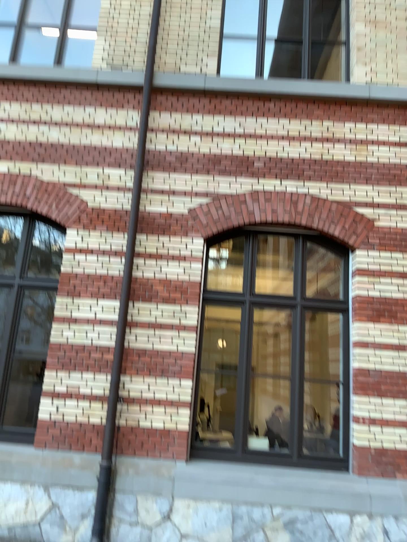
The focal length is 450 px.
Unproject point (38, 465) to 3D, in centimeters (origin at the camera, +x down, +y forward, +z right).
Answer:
(198, 444, -162)

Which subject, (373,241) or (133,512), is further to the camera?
(373,241)

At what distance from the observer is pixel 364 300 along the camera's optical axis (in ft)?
16.0

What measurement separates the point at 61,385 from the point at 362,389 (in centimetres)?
314

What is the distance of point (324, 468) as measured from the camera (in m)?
4.53

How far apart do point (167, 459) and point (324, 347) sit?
2.05 metres

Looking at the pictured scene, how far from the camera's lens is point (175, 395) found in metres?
4.66

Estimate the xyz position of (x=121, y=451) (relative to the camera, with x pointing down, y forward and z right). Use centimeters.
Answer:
(185, 448, -82)

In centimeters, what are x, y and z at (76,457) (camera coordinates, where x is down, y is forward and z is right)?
(191, 446, -125)

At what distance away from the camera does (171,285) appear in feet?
16.1

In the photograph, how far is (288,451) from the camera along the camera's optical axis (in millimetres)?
4680

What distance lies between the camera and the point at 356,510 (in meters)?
4.30

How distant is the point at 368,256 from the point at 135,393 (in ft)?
9.58

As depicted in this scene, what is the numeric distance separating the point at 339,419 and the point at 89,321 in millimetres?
2860

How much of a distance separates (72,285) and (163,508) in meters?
2.43

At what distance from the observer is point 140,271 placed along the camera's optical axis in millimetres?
4953

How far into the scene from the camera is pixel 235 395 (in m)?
4.91

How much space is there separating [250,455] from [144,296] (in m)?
1.99

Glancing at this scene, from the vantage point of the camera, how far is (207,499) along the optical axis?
14.2 feet
